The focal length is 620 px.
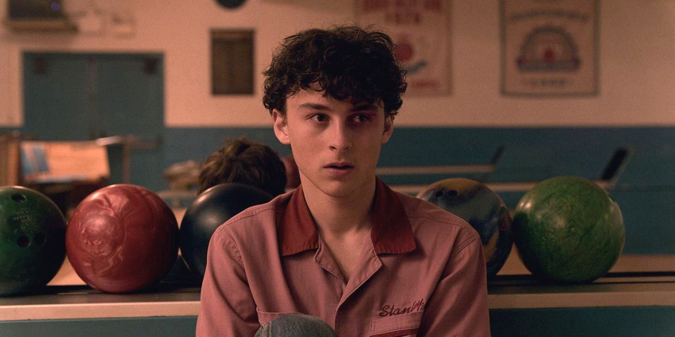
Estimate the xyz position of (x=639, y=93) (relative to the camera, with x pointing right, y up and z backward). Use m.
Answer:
(3.85, 0.96, -7.88)

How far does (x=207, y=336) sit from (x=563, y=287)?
3.53ft

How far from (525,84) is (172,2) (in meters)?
4.52

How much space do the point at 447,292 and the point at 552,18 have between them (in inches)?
286

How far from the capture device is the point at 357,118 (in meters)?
1.32

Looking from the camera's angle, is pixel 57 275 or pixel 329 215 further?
pixel 57 275

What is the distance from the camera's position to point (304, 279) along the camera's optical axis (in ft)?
4.38

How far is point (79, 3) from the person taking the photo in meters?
7.60

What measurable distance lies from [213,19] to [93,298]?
6.33m

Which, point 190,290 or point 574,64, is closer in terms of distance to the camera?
point 190,290

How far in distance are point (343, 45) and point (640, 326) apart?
3.86 feet

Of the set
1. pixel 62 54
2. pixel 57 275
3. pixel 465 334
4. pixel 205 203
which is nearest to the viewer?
pixel 465 334

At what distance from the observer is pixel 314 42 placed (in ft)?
4.42

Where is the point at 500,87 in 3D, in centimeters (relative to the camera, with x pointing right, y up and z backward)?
(206, 102, -779)

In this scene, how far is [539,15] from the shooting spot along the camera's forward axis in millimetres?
7762

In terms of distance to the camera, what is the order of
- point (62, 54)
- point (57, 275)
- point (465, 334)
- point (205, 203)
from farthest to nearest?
point (62, 54), point (57, 275), point (205, 203), point (465, 334)

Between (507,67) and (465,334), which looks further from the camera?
(507,67)

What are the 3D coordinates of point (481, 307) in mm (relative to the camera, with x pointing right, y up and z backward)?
(302, -292, -1293)

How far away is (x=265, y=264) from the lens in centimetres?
133

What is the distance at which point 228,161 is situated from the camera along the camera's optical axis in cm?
215

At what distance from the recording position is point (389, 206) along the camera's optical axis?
4.53 feet

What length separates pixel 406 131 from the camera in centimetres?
771

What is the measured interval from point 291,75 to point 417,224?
43 centimetres
